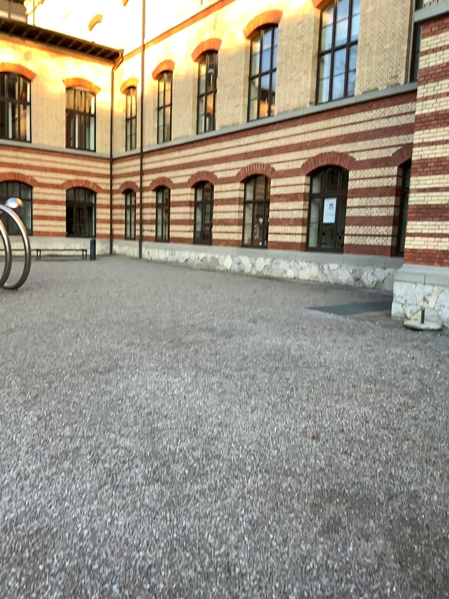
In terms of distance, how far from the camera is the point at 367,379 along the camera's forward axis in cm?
484

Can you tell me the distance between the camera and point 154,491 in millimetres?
2945

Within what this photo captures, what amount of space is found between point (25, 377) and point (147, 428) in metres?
1.55

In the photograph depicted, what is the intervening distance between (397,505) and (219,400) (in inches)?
74.2

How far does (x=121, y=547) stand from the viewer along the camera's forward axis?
243 cm

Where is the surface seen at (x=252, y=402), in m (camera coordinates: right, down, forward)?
(0.25, 0.96, 4.36)

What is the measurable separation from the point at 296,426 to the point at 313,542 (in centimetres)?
146

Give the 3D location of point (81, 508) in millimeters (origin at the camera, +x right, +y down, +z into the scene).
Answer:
(-786, 1191, 2752)

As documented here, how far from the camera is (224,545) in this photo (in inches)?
97.4

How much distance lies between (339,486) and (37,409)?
8.05ft

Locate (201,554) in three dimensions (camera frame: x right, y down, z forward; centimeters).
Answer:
(-11, 127, 240)

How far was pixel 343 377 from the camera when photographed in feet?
16.1

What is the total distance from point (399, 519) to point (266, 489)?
76cm

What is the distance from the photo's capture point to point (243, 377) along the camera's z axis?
491 cm

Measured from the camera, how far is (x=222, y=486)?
9.90 ft

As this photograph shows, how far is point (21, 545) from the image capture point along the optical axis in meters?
2.43

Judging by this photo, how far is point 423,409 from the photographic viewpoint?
167 inches
